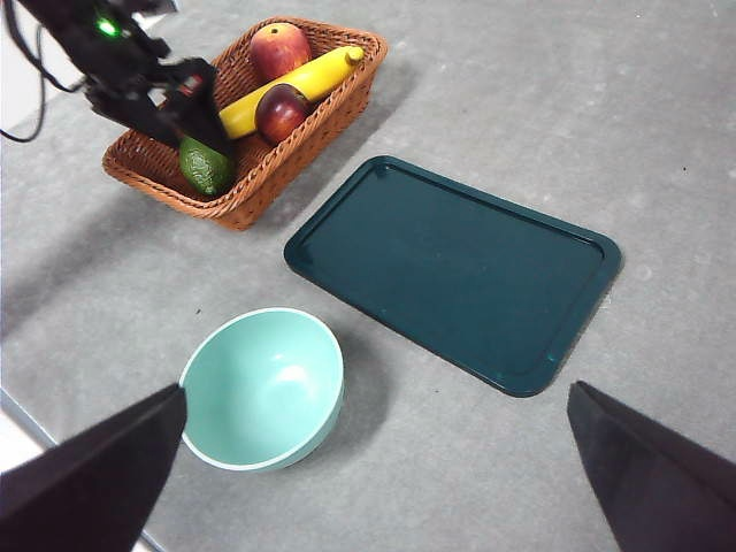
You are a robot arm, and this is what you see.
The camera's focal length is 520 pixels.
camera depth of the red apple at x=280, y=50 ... 58.2 centimeters
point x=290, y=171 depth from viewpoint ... 52.7 centimeters
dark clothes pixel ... no dark clothes in this image
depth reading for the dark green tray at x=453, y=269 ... 44.7 centimeters
